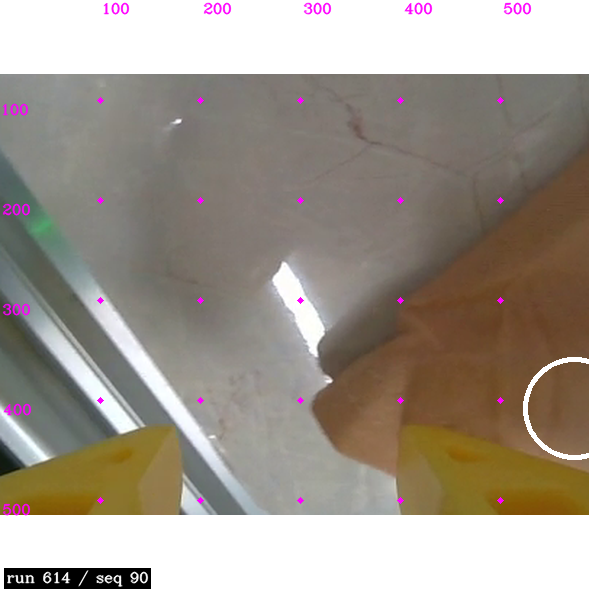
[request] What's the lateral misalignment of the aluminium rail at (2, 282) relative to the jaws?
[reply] 6.4 centimetres to the left
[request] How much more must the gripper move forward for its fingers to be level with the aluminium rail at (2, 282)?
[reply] Approx. 4.3 centimetres
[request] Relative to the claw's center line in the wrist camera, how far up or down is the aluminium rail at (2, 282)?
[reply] 0.8 centimetres up
